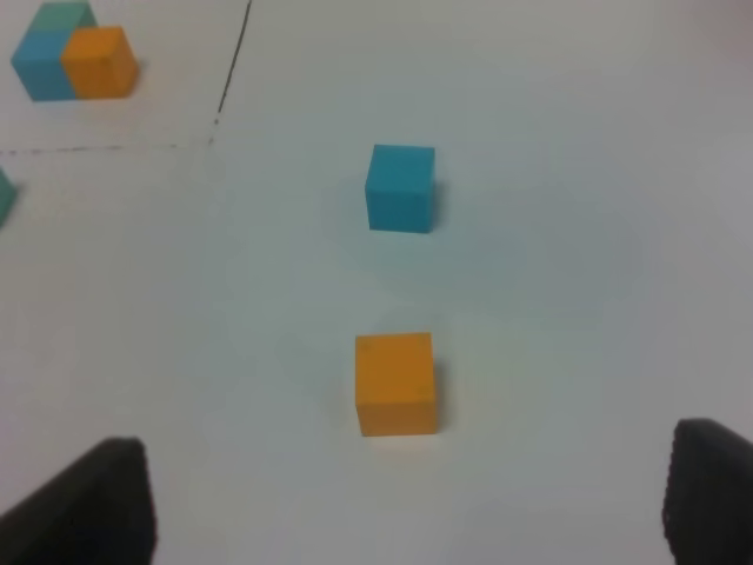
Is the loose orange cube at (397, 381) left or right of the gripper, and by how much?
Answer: 1.3 cm right
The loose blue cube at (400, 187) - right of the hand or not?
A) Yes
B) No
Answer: A
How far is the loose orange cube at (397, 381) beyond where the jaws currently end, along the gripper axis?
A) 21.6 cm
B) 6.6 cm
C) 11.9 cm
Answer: A
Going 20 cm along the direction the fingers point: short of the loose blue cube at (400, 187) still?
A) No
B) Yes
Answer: B
